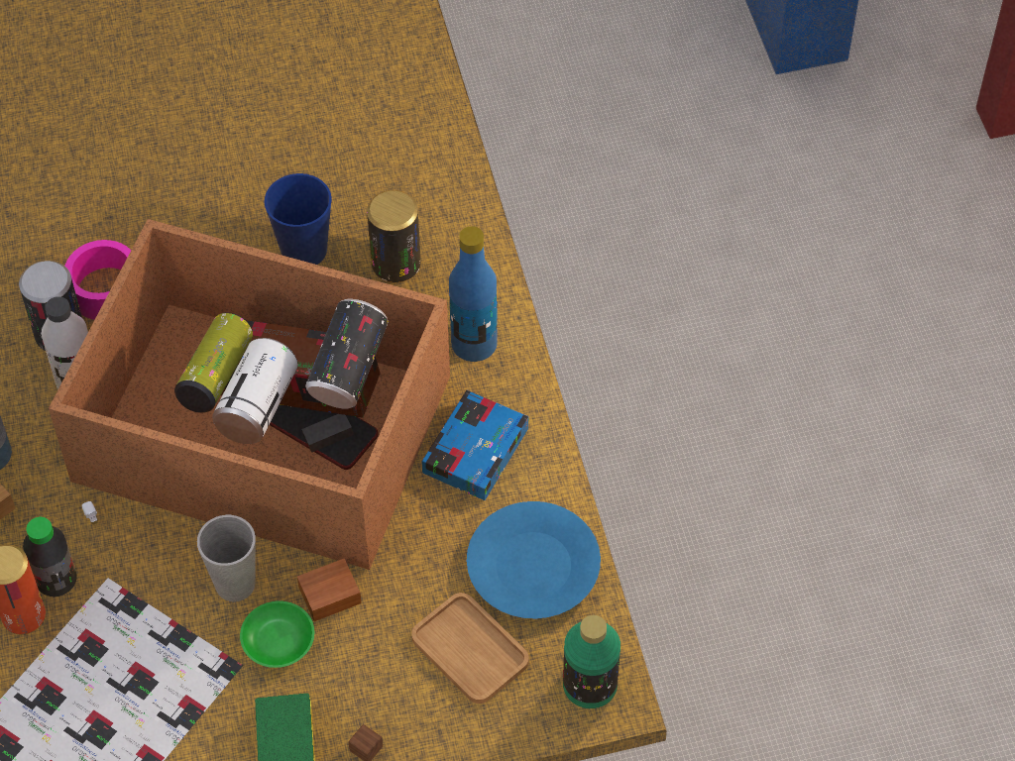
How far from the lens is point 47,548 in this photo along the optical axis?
279.7cm

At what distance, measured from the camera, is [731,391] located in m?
4.172

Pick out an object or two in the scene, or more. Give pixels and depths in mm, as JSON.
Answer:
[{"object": "can", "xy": [213, 363], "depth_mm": 2880}]

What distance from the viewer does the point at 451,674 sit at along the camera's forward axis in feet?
9.203

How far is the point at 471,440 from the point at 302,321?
0.276 meters

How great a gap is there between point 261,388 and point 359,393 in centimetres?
11.9

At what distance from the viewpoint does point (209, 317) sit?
310.1 cm

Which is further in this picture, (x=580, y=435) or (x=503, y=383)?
(x=580, y=435)

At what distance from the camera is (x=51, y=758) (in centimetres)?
275.8

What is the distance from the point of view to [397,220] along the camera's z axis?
9.971 ft

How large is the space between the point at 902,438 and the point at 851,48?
90.0 cm

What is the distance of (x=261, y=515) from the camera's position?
2.872 meters

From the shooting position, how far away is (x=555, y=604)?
2.853 meters

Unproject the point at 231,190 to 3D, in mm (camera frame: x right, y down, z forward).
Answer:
(-376, -259, 3221)

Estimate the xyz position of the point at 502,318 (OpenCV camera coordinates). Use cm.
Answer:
(-0.7, -8.1, 310.3)

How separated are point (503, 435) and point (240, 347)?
0.346 meters

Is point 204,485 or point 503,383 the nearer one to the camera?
point 204,485

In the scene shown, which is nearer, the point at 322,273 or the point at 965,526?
the point at 322,273
